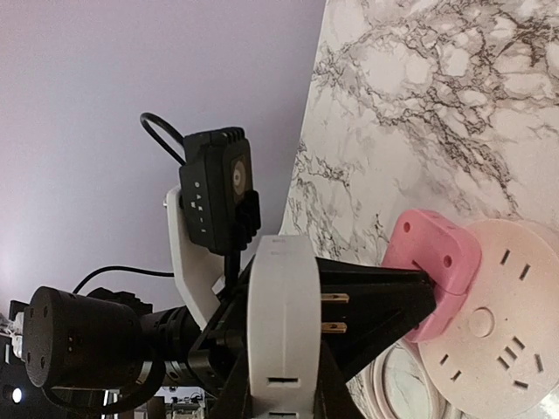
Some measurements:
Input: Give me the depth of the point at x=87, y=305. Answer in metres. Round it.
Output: The camera is 0.13 m from the point at x=87, y=305.
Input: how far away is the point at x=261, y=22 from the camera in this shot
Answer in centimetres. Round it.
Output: It's 46 cm away.
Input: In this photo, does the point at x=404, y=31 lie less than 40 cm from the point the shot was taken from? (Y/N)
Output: Y
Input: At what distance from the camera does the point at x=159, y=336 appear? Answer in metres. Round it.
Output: Its depth is about 0.17 m.
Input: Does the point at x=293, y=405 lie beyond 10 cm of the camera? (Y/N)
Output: N
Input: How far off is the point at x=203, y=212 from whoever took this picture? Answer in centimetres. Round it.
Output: The point at x=203, y=212 sits about 12 cm away.
